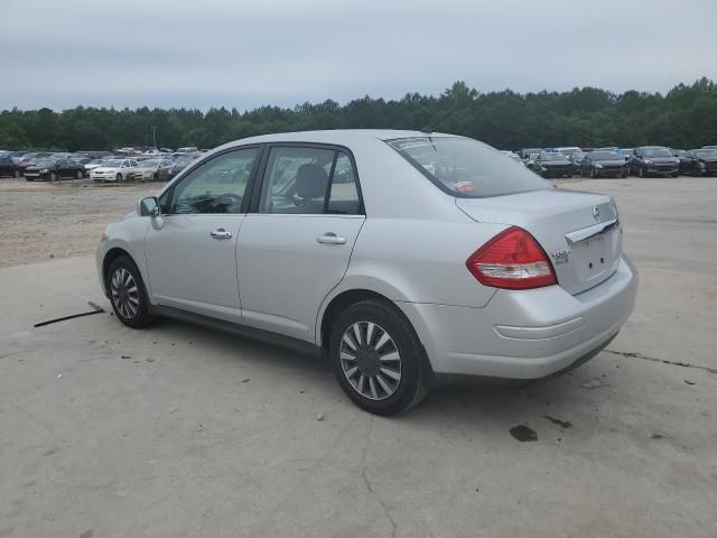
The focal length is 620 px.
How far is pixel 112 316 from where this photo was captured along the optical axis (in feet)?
20.1

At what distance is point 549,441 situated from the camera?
3416mm

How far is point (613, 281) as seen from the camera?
3744 millimetres

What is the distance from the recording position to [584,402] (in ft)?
12.8

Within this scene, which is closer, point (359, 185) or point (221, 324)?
point (359, 185)

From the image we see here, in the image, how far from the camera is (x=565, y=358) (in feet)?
10.6

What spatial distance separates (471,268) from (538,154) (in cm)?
3951

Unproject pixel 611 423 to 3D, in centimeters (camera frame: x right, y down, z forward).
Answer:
(147, 89, 361)

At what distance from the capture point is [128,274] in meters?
5.52

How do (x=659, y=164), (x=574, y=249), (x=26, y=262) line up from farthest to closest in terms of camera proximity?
(x=659, y=164), (x=26, y=262), (x=574, y=249)

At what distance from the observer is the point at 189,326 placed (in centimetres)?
573

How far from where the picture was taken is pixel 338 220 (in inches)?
150

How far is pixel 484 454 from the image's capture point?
3.29m

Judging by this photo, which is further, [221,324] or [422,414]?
[221,324]

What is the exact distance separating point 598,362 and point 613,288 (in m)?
1.14

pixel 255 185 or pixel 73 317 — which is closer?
pixel 255 185

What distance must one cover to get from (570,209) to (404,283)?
1036 millimetres

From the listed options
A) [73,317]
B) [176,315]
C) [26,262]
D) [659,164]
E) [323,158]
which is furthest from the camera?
[659,164]

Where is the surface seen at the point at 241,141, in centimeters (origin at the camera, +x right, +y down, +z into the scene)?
(-88, -96, 467)

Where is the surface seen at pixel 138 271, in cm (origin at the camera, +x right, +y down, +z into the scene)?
(-191, 2, 540)

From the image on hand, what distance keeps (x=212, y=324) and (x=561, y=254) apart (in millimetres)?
2674

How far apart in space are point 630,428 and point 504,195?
59.7 inches

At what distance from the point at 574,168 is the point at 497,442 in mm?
36043
